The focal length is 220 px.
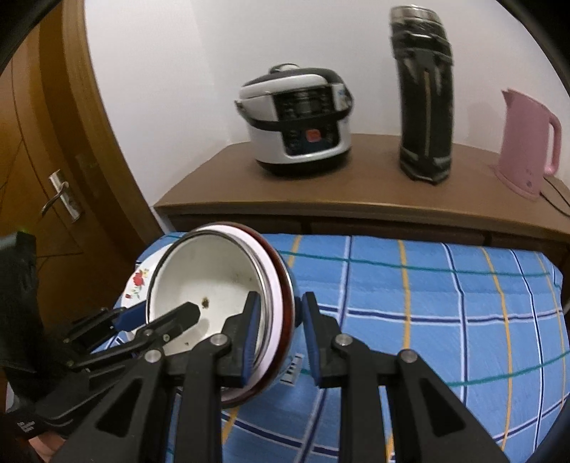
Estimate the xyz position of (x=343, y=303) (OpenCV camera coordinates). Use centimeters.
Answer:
(7.7, 7.0, 24.1)

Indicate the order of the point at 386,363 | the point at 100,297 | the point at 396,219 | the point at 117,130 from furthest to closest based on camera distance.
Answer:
the point at 100,297
the point at 117,130
the point at 396,219
the point at 386,363

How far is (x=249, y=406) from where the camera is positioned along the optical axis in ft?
0.570

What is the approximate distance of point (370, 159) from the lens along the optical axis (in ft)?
1.383

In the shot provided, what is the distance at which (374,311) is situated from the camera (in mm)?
223

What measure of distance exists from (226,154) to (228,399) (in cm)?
66.7

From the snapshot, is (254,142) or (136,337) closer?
(136,337)

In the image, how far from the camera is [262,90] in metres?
0.292

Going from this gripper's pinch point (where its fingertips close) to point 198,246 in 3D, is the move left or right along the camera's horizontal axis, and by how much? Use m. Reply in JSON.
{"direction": "left", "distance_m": 0.062}

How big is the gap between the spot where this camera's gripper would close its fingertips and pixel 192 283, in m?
0.084

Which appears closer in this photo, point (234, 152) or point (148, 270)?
point (148, 270)

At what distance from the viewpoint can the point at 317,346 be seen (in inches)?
3.10

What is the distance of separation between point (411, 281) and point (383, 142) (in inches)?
16.97

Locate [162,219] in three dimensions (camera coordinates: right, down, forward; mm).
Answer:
(-297, -61, 500)

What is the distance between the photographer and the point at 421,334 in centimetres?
18.7

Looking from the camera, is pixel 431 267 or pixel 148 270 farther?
pixel 148 270

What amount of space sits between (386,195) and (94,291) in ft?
2.518

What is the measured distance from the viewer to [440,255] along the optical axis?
0.828 feet

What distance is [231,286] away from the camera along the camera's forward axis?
0.173 m

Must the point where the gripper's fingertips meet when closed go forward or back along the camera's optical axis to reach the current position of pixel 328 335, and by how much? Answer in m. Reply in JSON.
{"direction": "back", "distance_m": 0.044}

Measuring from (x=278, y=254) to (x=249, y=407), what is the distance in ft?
0.556

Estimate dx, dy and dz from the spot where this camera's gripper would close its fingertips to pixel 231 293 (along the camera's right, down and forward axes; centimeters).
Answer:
(-4.0, 0.4, 4.3)

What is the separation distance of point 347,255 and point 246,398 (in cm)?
23.7

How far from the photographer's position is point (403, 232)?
1.009 ft

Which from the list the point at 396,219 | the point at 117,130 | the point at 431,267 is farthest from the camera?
the point at 117,130

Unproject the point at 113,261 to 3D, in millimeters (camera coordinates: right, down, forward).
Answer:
(-513, 55, 537)

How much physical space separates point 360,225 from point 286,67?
31.0 cm
